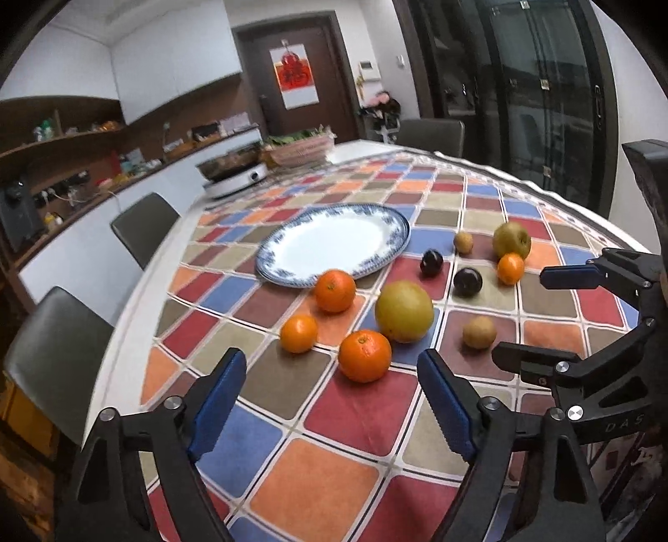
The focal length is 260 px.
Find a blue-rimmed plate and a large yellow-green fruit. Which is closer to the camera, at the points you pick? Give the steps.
Blue-rimmed plate: pixel (353, 238), depth ~ 35.8 cm
Large yellow-green fruit: pixel (404, 309), depth ~ 18.3 cm
Comparison: 18.3 < 35.8
Closer: large yellow-green fruit
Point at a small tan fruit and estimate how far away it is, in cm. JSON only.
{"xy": [479, 334], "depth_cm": 16.9}
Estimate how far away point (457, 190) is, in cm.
43.7
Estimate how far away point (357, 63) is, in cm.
172.7
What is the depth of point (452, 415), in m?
0.073
